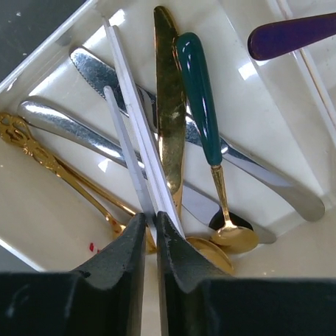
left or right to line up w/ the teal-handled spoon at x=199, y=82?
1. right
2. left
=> 1
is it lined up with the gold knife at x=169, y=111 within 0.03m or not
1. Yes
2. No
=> 1
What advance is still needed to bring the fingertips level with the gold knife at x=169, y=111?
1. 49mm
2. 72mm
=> 2
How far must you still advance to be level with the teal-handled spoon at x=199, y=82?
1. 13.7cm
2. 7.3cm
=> 2
